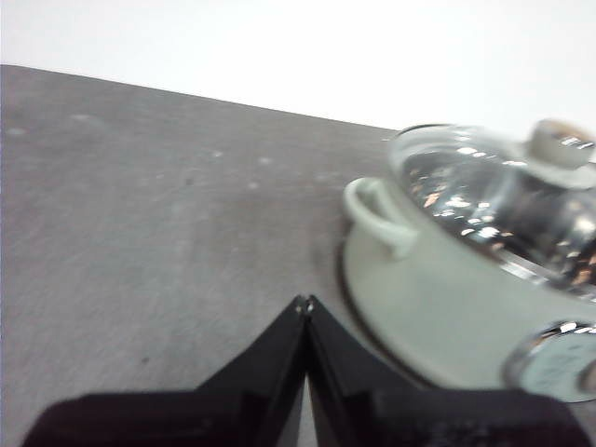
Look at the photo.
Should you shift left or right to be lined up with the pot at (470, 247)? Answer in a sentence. In this image, the pot at (470, 247) sits on the gripper's right.
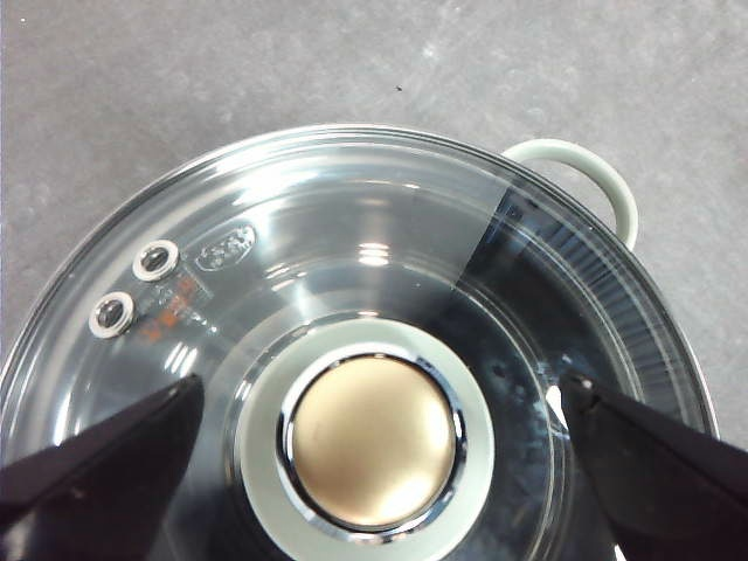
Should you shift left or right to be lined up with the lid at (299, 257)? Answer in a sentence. In this image, the lid at (299, 257) sits on the gripper's left.
